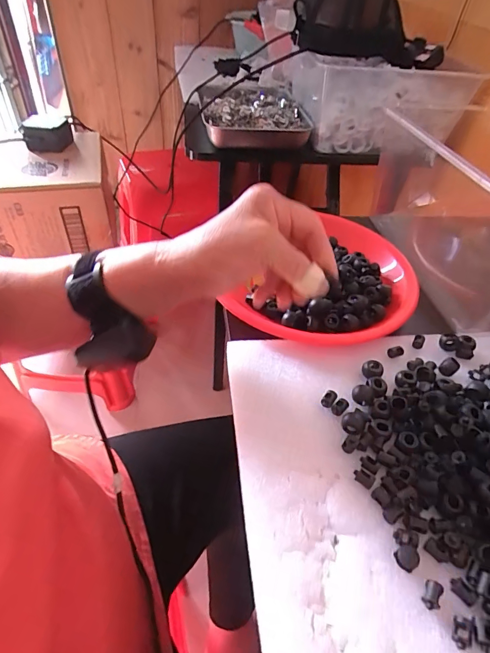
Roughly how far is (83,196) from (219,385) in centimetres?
67.6

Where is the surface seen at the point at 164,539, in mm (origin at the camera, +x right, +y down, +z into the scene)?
(-87, 231, 422)

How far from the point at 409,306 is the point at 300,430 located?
0.176m

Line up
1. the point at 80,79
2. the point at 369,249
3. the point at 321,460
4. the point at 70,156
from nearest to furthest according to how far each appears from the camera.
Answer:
the point at 321,460
the point at 369,249
the point at 70,156
the point at 80,79

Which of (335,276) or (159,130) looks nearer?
(335,276)

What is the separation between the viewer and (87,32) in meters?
1.247

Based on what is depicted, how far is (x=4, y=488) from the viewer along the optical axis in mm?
199

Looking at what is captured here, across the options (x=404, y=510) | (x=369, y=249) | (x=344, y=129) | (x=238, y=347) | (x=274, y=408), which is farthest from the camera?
(x=344, y=129)

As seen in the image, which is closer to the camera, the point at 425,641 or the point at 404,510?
the point at 425,641

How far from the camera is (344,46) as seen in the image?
0.683 meters

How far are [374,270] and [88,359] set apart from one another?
1.026 feet

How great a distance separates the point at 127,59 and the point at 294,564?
1.530m

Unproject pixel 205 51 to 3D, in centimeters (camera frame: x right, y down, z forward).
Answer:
(-11.0, -77.5, 109.6)

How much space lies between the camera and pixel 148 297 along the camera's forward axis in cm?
32.2

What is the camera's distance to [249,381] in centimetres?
33.8

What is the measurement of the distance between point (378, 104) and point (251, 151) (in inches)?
9.29

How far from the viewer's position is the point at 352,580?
0.238m

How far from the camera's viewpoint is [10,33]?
4.212 ft

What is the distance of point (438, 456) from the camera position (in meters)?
0.279

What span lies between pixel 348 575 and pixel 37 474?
195mm

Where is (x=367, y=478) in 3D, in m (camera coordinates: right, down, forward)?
(0.086, 0.107, 0.273)

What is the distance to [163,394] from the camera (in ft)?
3.910

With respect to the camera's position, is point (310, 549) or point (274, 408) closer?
point (310, 549)
